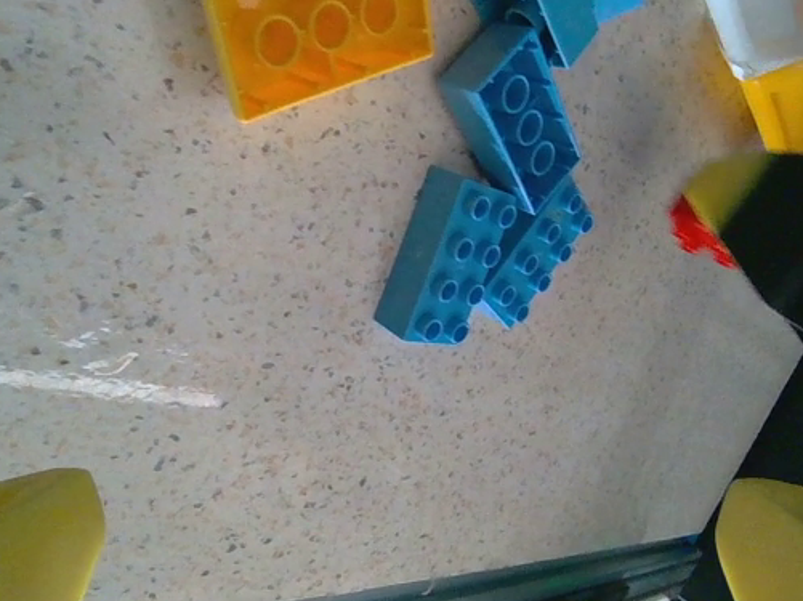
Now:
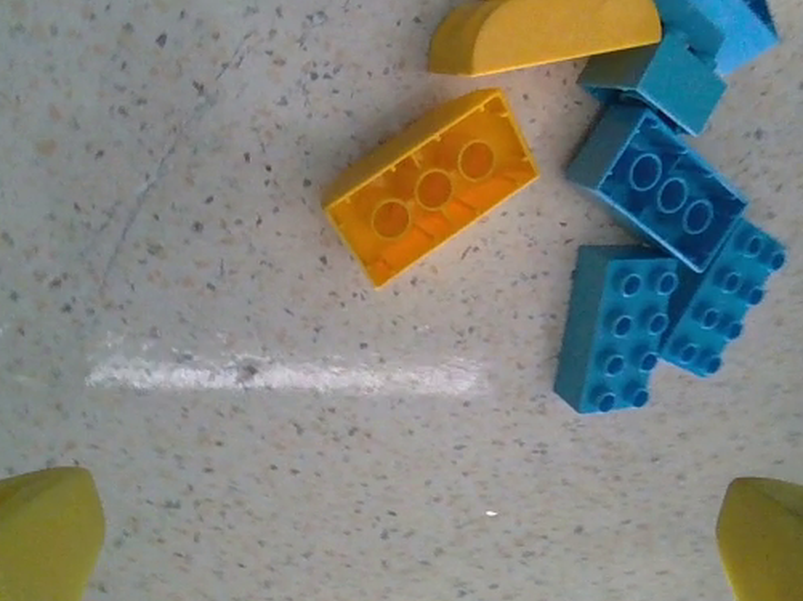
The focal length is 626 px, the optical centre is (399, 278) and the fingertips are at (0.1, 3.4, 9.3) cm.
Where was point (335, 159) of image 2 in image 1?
out of view
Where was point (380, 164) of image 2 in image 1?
out of view
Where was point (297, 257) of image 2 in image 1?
[136, 67]
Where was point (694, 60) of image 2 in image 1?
out of view
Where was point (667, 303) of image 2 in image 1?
[500, 239]
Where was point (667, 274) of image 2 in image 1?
[509, 207]
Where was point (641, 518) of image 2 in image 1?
[419, 475]
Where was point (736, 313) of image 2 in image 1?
[547, 267]
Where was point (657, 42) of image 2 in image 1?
out of view
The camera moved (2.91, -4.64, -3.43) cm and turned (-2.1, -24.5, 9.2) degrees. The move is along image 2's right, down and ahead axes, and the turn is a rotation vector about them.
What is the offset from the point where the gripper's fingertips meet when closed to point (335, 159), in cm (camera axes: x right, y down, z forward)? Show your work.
Match in image 1: out of view, so can't triangulate
Depth by eye ≈ 19.7 cm
Right of the camera = (x - centre x) × depth / focal length = (335 - 399) × 19.7 / 626 = -2.0 cm
Down from the camera = (y - centre y) × depth / focal length = (159 - 278) × 19.7 / 626 = -3.7 cm
From the fingertips = (right, down, depth) - fingertips = (-2.0, -3.7, 19.7) - (0.1, 3.4, 9.3) = (-2.1, -7.1, 10.4) cm
Between the fingers? no
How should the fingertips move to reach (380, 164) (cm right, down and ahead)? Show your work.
Match in image 1: out of view, so can't triangulate
Depth by eye ≈ 18.4 cm
Right of the camera = (x - centre x) × depth / focal length = (380 - 399) × 18.4 / 626 = -0.6 cm
Down from the camera = (y - centre y) × depth / focal length = (164 - 278) × 18.4 / 626 = -3.4 cm
From the fingertips = (right, down, depth) - fingertips = (-0.6, -3.4, 18.4) - (0.1, 3.4, 9.3) = (-0.7, -6.8, 9.1) cm
Between the fingers? no
